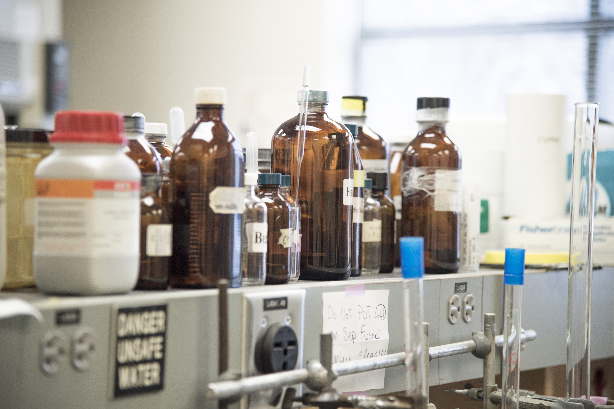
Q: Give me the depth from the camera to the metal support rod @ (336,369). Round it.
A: roughly 93 centimetres
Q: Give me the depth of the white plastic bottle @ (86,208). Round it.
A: roughly 81 centimetres
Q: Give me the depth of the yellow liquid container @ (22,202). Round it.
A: roughly 87 centimetres
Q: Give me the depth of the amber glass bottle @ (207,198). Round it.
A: roughly 89 centimetres
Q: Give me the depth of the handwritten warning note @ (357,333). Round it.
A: roughly 101 centimetres
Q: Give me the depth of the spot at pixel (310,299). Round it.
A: roughly 96 centimetres
